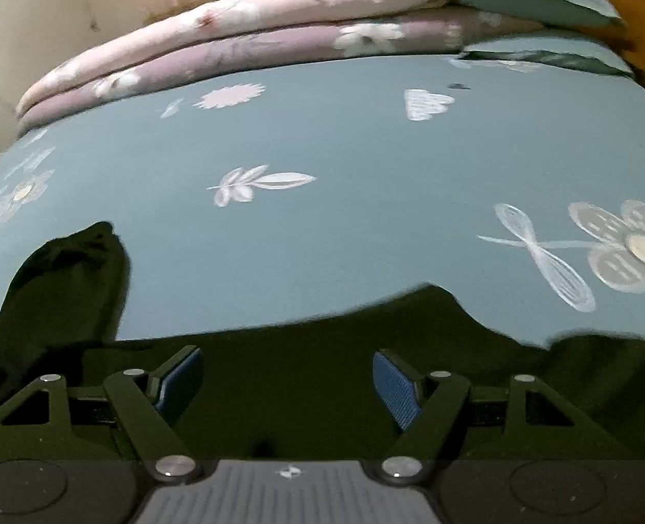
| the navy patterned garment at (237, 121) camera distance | not in view |
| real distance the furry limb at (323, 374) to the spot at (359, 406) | not in frame |
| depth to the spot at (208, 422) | 19.6 cm |
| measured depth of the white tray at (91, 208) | can't see any white tray |
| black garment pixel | (303, 366) |
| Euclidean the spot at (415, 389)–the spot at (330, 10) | 91.9 cm |
